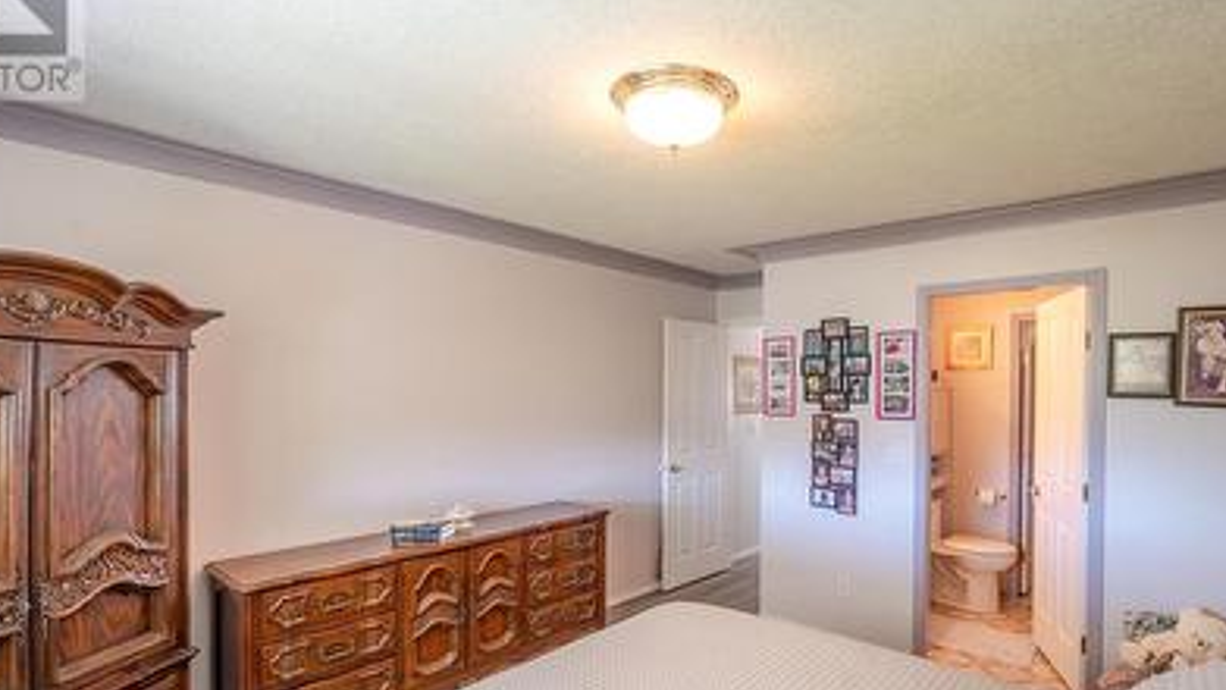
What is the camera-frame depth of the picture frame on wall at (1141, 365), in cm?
281.2
